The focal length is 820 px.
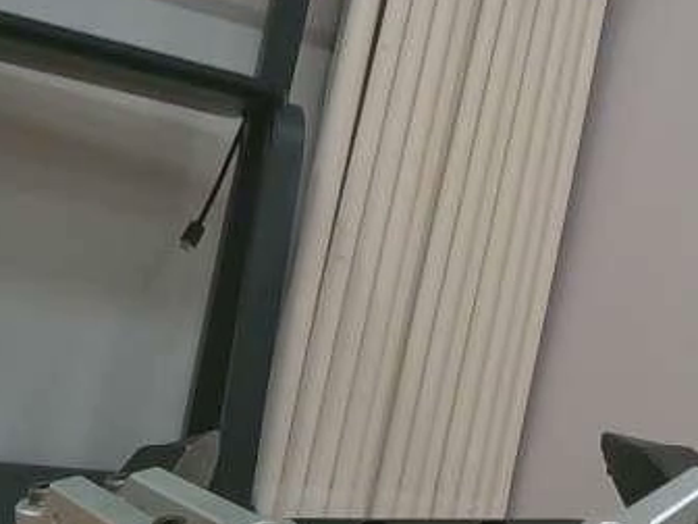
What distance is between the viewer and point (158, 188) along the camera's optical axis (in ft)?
3.534

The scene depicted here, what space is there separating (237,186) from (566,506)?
0.597 metres

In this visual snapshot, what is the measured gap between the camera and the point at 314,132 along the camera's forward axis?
108.6cm

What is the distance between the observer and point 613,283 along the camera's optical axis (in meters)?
1.058

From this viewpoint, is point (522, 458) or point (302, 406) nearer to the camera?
point (302, 406)

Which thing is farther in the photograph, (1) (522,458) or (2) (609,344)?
(1) (522,458)

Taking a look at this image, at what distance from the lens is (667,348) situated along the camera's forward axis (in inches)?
37.58

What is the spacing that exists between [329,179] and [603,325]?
1.338ft

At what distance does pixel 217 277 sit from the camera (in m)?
0.986

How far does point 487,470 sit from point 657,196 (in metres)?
0.442

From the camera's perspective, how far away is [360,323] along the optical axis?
3.412ft

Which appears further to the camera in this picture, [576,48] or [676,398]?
[576,48]

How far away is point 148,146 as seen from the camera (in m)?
1.065

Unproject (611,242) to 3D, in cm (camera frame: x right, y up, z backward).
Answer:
(35.0, 2.6, -107.1)

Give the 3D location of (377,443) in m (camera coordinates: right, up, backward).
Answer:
(0.038, -0.240, -1.071)

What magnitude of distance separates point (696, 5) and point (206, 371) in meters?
0.762

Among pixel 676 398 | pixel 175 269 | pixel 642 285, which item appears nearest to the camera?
pixel 676 398

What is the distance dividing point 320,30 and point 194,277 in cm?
38.1

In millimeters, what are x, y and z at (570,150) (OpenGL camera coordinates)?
(307, 154, -1119)

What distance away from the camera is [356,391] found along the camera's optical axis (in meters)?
1.049

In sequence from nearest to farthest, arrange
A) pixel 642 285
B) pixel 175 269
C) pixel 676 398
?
pixel 676 398 → pixel 642 285 → pixel 175 269

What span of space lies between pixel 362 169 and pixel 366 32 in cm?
17.0

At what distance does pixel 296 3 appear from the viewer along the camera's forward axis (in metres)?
0.962
